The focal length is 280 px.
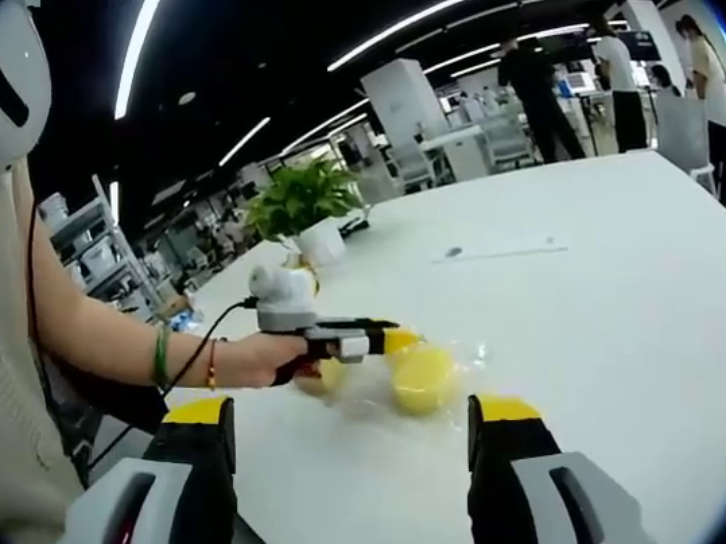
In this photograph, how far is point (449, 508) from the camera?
0.581ft

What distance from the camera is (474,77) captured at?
4639 mm

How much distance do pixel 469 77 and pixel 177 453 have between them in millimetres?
6680

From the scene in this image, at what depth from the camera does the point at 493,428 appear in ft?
0.231

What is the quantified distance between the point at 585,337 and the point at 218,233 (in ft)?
19.903

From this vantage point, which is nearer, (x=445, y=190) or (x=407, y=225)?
(x=407, y=225)

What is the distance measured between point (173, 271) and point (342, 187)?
18.398 feet

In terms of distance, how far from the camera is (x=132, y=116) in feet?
6.856

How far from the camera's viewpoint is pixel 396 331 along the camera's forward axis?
0.321 m

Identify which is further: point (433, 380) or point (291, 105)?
point (291, 105)

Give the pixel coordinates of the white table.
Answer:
[620,267]

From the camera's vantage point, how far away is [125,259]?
1678 mm

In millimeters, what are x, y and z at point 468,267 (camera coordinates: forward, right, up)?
(520, 201, 9)

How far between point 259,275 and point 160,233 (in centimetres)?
634.3

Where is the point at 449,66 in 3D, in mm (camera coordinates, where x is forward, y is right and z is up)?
(4670, 1869, 4333)

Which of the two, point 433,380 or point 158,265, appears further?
point 158,265

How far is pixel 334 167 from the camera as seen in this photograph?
861mm

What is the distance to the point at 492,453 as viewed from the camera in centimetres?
6.4
